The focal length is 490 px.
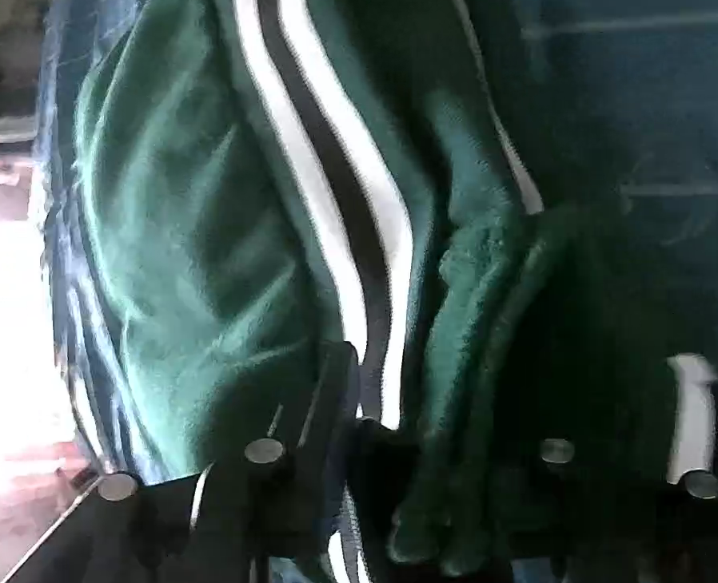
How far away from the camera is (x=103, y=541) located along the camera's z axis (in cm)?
5.9

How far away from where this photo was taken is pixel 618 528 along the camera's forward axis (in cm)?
5.7

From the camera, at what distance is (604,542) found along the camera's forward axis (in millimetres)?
55

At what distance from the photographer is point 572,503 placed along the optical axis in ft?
0.214

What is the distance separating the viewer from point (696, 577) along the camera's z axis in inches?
1.80

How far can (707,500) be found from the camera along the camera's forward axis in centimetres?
5.7

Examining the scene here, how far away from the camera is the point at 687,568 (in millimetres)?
48

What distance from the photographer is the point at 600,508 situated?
0.062m

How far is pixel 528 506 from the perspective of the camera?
0.232 feet
